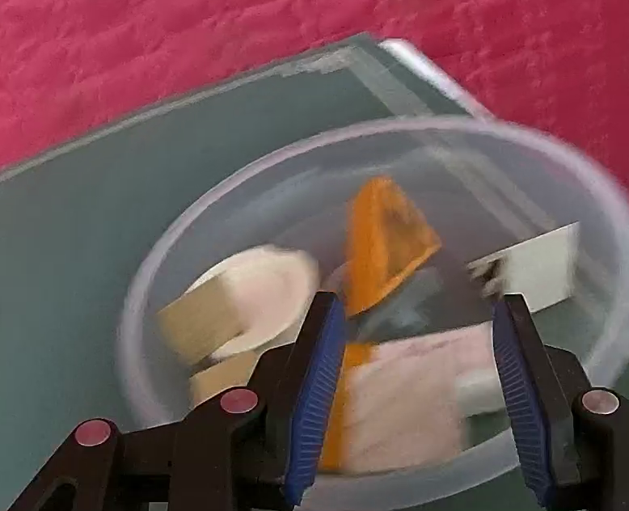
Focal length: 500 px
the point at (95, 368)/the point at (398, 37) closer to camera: The point at (95, 368)
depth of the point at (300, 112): 427 millimeters
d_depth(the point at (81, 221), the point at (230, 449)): 312 millimeters
